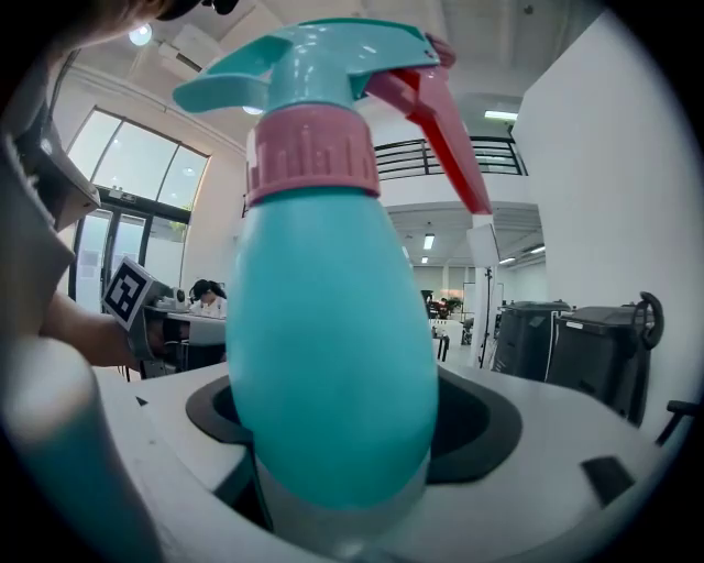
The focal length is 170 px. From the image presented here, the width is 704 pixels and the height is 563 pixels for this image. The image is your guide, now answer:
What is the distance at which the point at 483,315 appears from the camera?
5.234 feet

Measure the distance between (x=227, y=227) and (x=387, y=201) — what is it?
380.5 cm

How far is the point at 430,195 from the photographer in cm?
187.6

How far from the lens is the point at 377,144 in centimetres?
239.3

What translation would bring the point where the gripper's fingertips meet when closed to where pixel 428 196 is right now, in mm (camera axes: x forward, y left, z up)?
(1783, -1044, 1155)

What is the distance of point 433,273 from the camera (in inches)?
217.42

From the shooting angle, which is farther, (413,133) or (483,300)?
(413,133)

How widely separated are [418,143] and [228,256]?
4646mm

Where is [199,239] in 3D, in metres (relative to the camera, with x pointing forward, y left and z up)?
(2.920, 3.324, 0.943)

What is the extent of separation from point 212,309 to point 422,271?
5.903 metres

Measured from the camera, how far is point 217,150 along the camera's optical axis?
2.795 meters

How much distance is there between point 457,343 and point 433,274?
2.733 meters

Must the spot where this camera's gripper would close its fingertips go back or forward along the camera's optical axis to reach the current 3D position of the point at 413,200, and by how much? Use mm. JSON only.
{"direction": "forward", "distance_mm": 1862}

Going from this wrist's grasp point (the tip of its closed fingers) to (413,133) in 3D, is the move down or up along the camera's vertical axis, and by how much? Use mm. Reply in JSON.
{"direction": "up", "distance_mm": 2553}

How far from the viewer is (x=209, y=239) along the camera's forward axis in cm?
312.2

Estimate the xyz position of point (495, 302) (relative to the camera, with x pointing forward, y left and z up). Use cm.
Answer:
(150.3, -166.0, -24.5)

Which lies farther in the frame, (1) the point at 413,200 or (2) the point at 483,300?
(1) the point at 413,200

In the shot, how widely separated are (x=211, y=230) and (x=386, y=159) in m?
3.971

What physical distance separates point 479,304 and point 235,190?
5484 millimetres

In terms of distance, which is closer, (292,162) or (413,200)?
(292,162)

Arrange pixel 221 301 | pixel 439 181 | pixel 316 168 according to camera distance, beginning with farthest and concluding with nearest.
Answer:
1. pixel 439 181
2. pixel 221 301
3. pixel 316 168

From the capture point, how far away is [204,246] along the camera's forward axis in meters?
3.032

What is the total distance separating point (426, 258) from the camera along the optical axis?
519.0cm

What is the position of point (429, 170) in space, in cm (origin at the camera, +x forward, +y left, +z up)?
(202.8, -119.0, 161.8)

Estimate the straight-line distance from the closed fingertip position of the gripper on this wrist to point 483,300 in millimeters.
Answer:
2175

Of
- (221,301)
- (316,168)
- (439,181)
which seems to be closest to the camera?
(316,168)

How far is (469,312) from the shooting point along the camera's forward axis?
381.7cm
